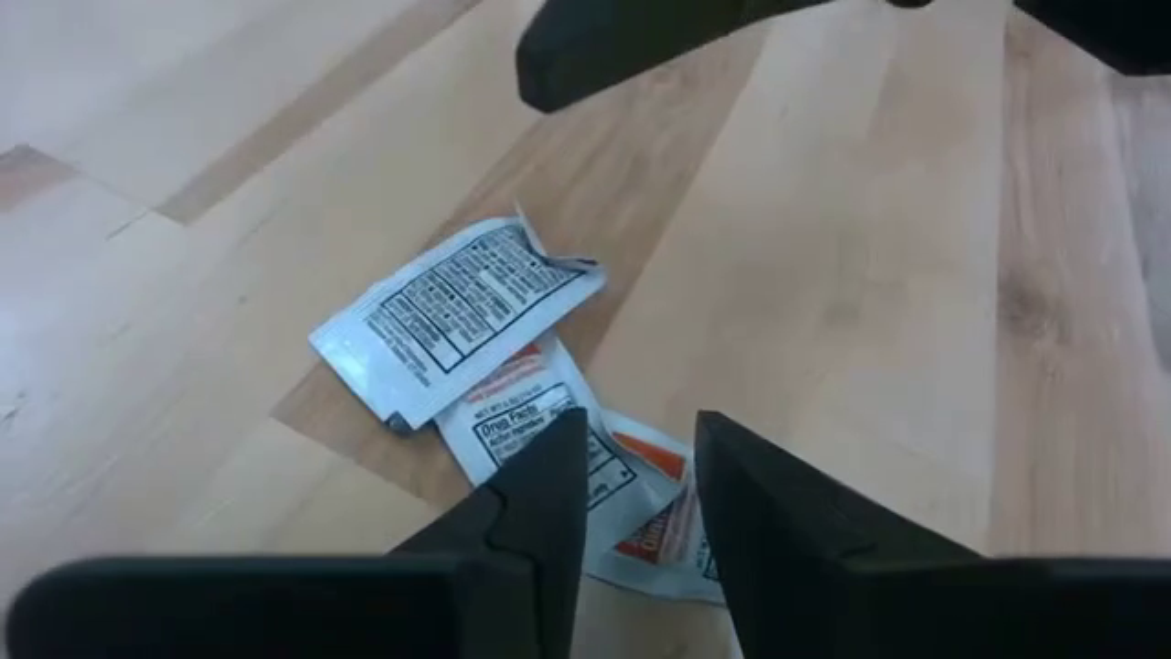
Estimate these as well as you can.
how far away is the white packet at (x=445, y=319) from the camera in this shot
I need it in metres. Estimated at 0.118 metres.
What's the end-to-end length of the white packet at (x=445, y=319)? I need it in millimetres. Roughly 50 millimetres.
